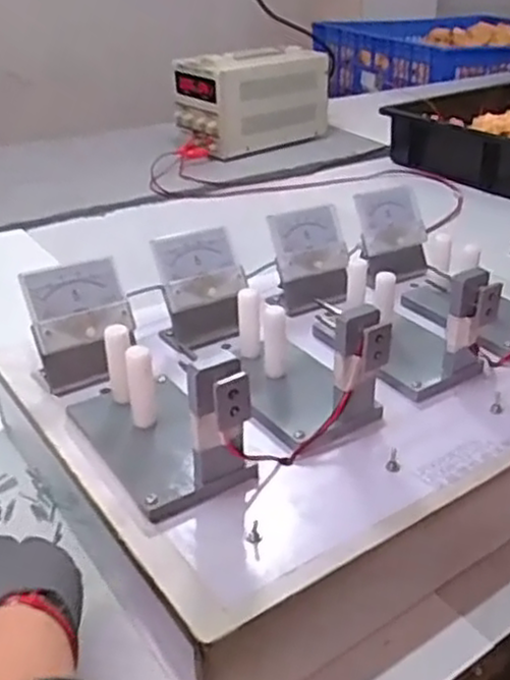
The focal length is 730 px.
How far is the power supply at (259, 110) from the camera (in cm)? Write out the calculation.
Edges: (175, 102), (328, 102)
Actual size ~ 27.5 cm
Size in pixels = 328 - 175 = 153 px
Distance = focal length * actual size / size in pixels = 730 * 27.5 / 153 = 131.2 cm
